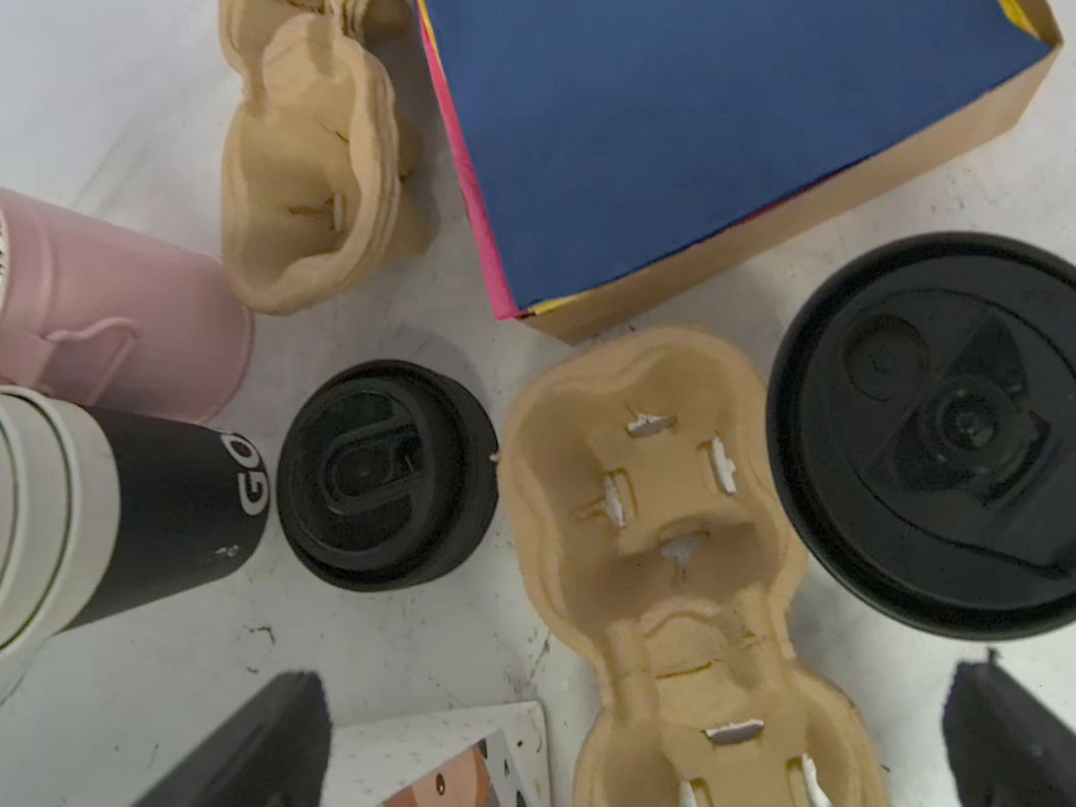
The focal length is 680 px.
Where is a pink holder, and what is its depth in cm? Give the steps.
Pixel: (120, 312)
Edges: (5, 288), (252, 346)
Size in pixels = sqrt((252 - 5)^2 + (346 - 288)^2) = 254 px
Actual size ≈ 10.7 cm
Depth = focal length * actual size / size in pixels = 680 * 10.7 / 254 = 28.6 cm
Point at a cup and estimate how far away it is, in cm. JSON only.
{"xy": [972, 433], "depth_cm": 14.9}
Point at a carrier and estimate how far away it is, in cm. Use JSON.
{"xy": [676, 564], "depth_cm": 27.1}
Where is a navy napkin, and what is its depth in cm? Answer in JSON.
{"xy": [700, 31], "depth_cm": 26.1}
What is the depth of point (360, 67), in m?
0.277
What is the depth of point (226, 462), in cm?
30.0
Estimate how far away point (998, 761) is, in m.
0.083
